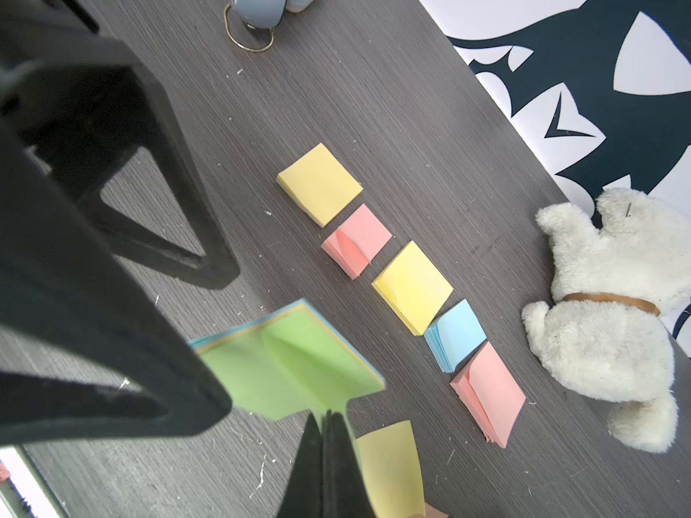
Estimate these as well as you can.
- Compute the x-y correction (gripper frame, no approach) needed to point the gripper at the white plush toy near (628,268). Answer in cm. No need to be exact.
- right 34 cm; down 6 cm
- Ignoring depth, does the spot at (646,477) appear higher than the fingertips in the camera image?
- no
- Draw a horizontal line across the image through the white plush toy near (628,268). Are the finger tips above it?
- no
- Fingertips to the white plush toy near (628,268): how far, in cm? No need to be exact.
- 41 cm
